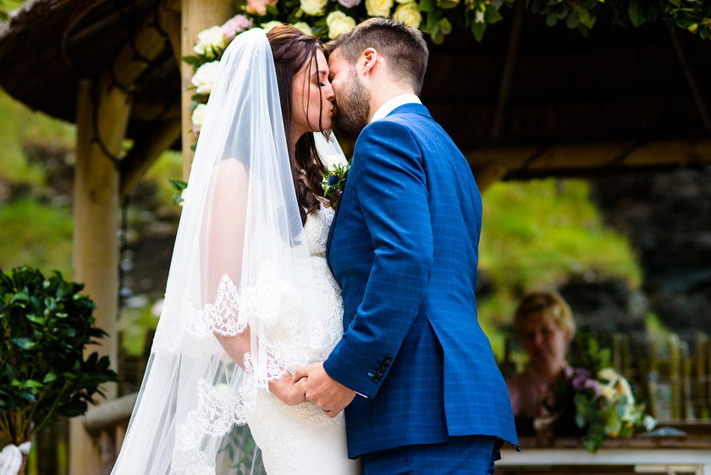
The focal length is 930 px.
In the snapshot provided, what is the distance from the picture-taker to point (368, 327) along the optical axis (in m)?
2.17

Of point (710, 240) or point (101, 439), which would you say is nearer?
point (101, 439)

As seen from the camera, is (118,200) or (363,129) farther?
(118,200)

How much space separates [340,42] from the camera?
2.63 m

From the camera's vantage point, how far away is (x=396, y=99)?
251cm

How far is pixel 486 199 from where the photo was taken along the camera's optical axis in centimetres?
1342

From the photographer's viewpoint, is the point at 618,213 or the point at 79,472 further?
the point at 618,213

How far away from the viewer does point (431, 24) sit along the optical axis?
127 inches

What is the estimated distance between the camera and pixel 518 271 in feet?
42.6

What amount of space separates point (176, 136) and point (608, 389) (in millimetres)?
2789

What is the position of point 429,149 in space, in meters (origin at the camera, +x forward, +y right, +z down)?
(2.36, 0.19, -0.22)

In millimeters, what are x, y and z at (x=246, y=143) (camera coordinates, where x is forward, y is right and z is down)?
(2493, -294, -254)

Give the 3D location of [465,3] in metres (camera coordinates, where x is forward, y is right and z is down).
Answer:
(3.28, 0.39, -0.83)

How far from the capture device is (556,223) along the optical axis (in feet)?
45.4

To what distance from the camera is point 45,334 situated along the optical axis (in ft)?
10.7

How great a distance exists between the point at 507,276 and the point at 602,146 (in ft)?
23.4

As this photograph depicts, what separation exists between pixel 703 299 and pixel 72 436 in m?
10.7

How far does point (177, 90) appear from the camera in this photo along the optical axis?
540 centimetres

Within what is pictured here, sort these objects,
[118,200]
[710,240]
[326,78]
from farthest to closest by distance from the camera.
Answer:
[710,240], [118,200], [326,78]

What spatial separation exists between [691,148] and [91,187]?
11.8 feet

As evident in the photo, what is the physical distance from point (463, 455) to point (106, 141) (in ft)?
10.4

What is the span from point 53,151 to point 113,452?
884 centimetres

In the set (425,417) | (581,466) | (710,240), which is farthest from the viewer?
(710,240)
